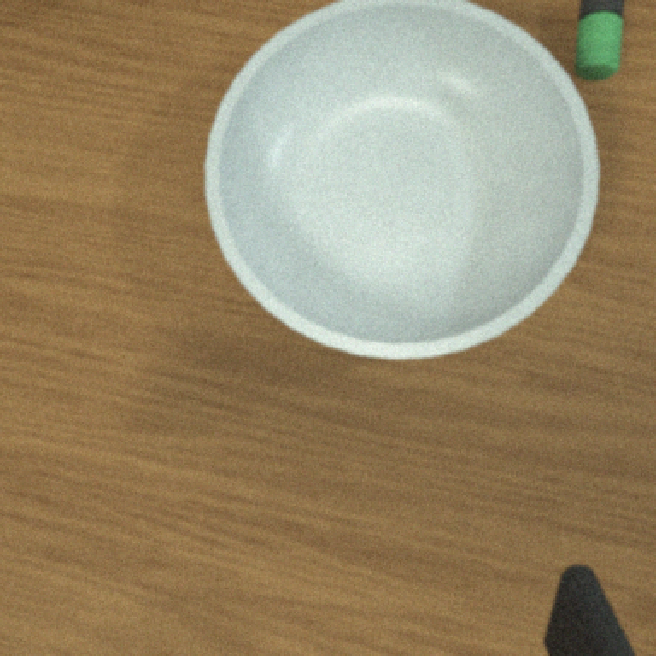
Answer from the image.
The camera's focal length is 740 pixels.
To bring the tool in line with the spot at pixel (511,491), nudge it right.
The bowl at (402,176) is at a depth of 6.8in.
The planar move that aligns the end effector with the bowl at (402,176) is 1.6in to the right and 1.5in up.
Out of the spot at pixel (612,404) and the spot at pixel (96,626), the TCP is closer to the spot at pixel (96,626).
